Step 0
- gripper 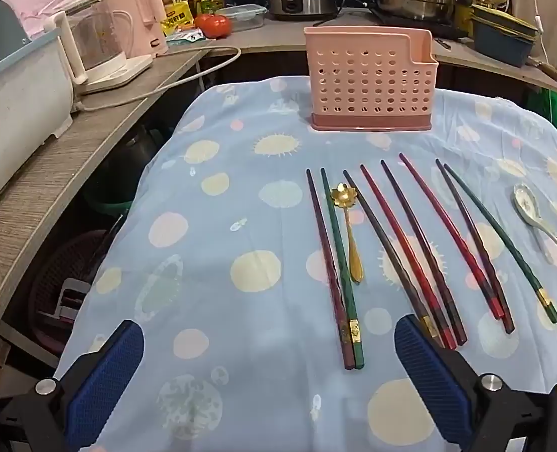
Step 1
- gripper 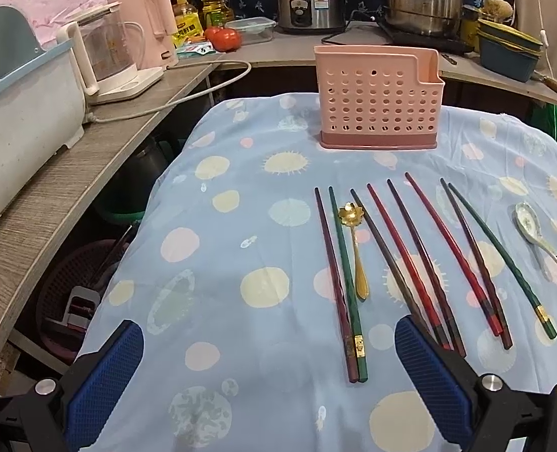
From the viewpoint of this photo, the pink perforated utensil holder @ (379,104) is 393 mm away.
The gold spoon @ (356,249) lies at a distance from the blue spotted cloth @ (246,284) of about 119 mm.
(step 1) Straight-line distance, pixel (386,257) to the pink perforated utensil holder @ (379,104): 224 mm.
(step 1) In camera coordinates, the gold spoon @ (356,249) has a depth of 314 mm.
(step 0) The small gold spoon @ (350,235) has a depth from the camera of 301 mm.
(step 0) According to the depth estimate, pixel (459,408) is 62 mm from the camera.
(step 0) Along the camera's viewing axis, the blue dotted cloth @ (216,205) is 344 mm out.
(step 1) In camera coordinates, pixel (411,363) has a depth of 95 mm.
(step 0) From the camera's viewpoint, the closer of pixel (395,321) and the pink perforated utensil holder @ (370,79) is pixel (395,321).
